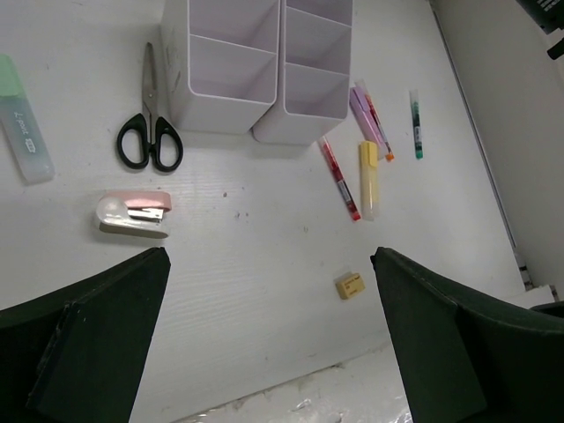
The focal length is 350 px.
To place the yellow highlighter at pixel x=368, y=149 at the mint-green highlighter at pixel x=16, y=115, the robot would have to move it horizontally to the left in the image.
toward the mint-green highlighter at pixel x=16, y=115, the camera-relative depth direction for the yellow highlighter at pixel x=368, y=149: closer
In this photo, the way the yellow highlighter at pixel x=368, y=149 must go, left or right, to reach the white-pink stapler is left.
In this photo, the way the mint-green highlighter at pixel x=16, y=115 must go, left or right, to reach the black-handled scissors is right.
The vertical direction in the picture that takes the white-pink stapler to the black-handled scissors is up.
